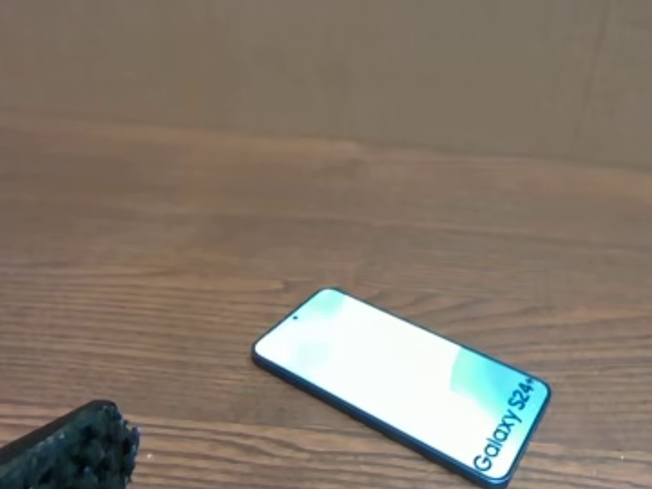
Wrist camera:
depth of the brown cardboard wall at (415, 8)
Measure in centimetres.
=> 54.8 cm from the camera.
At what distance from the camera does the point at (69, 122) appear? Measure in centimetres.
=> Somewhere near 64.6 cm.
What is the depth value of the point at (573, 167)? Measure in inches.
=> It's 22.6 in away.
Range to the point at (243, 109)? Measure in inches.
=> Approximately 24.8 in.
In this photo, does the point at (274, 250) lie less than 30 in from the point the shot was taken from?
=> yes
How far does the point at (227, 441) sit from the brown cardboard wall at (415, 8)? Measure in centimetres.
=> About 42.6 cm apart.
